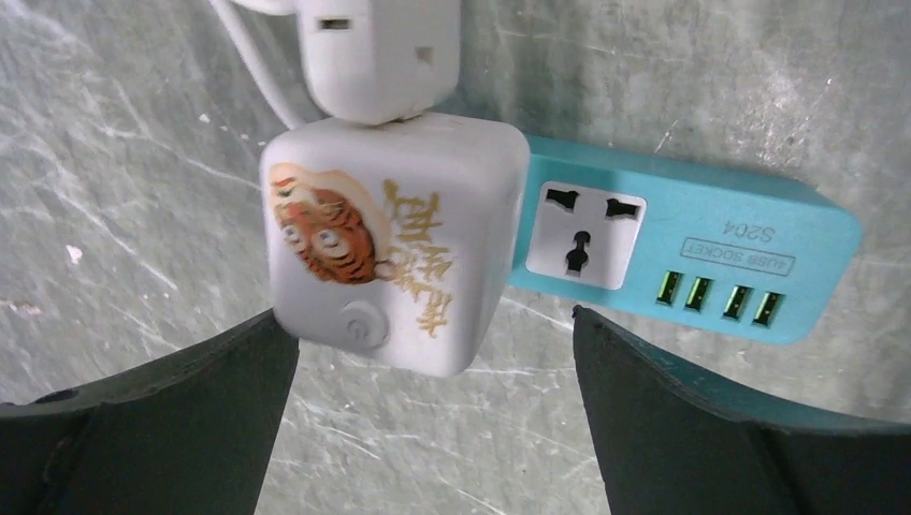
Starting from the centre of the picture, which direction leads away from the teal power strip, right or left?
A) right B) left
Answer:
B) left
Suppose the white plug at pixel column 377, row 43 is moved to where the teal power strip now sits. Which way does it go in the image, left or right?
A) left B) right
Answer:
B) right
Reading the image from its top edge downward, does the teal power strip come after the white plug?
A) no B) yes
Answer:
B) yes
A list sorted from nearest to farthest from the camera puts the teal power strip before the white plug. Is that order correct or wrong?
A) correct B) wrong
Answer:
B) wrong
